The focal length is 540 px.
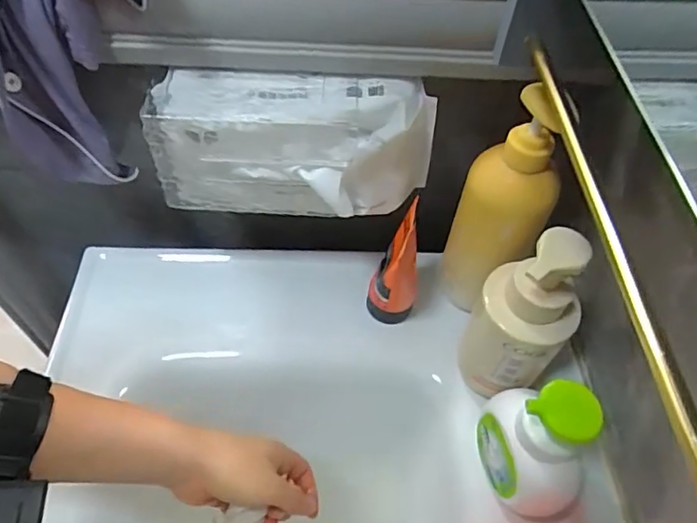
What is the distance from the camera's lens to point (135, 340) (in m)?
0.58

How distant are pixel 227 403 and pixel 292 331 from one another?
106 mm

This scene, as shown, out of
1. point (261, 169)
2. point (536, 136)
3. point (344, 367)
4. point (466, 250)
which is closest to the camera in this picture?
point (536, 136)

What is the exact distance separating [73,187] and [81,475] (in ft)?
1.15

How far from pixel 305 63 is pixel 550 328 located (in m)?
0.29

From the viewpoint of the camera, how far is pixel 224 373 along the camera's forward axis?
1.883 feet

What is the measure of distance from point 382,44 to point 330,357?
1.006 feet

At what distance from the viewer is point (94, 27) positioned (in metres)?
0.41

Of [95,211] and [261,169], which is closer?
[261,169]

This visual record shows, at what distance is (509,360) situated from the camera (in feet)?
1.41

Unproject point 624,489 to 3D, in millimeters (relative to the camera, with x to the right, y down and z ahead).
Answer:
(221, 183, 432)

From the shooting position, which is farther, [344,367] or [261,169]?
[344,367]

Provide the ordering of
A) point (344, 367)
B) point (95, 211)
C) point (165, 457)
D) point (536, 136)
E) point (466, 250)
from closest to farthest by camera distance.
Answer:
1. point (165, 457)
2. point (536, 136)
3. point (466, 250)
4. point (344, 367)
5. point (95, 211)

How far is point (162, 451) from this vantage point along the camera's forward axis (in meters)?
0.37

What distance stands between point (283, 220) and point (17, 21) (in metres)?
0.31

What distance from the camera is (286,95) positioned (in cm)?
43.5

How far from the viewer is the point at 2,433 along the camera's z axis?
1.046ft

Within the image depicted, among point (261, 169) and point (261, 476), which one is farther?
point (261, 169)

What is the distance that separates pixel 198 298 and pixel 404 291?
0.746 feet

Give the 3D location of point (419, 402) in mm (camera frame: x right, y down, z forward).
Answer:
(70, 139, 530)

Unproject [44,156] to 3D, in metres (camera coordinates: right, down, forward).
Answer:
(-0.277, -0.096, 0.487)

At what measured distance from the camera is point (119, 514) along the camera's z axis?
0.48 meters

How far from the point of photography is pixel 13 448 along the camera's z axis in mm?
324
